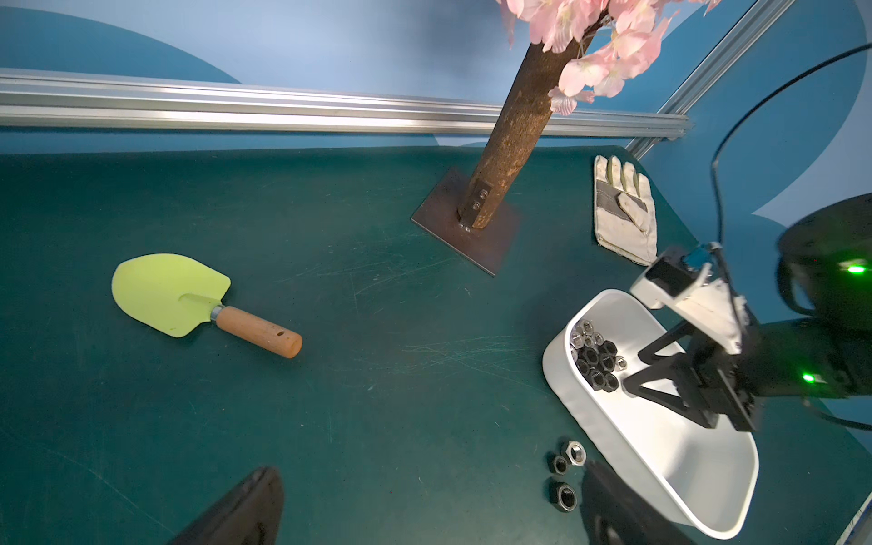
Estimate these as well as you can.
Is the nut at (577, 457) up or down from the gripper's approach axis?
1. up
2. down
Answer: 2. down
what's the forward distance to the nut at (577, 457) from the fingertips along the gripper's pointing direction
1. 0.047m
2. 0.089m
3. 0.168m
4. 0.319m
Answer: 3. 0.168m
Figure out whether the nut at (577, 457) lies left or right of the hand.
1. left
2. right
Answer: 2. right
